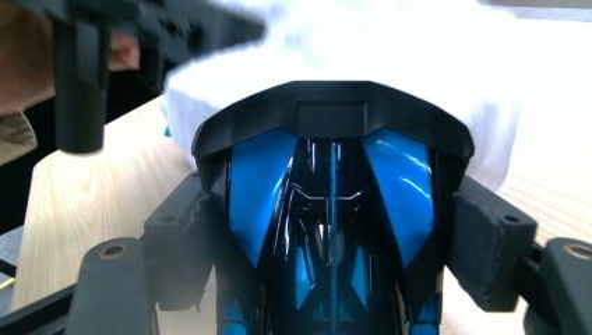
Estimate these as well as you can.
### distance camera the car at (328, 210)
73 millimeters

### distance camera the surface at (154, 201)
304 millimeters

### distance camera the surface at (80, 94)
162 millimeters

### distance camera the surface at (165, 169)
342 millimeters

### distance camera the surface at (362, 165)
73 millimeters

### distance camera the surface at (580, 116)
233 millimeters

